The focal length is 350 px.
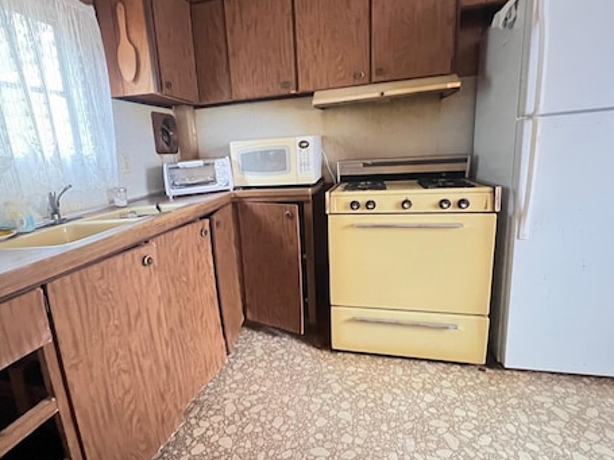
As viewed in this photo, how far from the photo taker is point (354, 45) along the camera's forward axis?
6.73 ft

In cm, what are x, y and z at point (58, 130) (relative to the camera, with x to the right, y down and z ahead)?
(-108, -43, 141)

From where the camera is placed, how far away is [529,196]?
1623 mm

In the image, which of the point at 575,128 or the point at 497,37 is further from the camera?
the point at 497,37

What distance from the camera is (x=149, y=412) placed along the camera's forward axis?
47.4 inches

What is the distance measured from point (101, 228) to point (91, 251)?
1.68ft

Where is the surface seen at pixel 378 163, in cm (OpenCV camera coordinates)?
(46, -44, 239)

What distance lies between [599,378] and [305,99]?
7.31 ft

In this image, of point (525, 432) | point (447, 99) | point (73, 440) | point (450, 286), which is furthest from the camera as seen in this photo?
point (447, 99)

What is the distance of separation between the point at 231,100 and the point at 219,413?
6.06ft

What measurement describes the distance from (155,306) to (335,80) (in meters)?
1.63

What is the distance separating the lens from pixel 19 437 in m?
0.77

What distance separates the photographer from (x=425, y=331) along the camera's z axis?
1892 millimetres

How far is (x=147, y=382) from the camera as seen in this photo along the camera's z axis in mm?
1201

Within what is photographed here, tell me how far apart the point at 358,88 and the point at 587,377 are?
1.87m

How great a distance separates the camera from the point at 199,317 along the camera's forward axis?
1579 millimetres

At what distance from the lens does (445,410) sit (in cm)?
159

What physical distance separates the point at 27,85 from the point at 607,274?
8.37 ft

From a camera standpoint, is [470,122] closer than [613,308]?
No

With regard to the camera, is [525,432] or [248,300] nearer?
[525,432]

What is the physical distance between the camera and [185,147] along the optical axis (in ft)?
8.33

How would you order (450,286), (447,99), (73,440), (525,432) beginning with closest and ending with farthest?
1. (73,440)
2. (525,432)
3. (450,286)
4. (447,99)

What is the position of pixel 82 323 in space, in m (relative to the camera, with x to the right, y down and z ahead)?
(-0.64, 0.27, 0.94)
